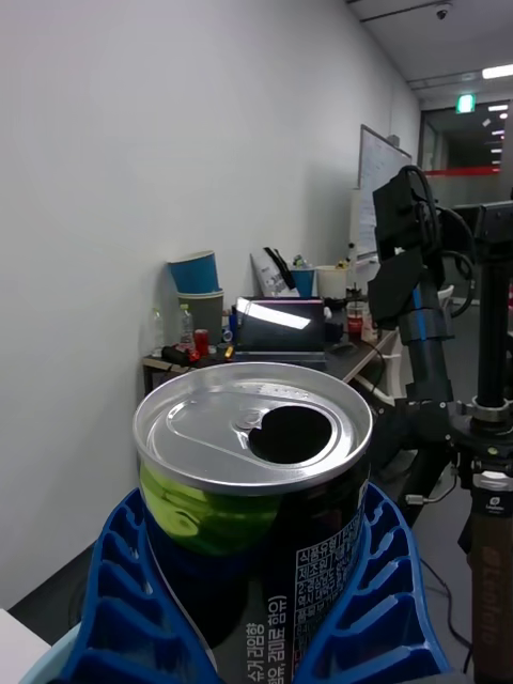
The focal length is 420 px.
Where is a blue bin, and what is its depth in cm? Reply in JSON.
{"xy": [198, 271], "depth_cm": 170.2}
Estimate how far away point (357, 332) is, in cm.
188.2
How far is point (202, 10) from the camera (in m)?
1.718
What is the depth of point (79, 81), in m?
1.289
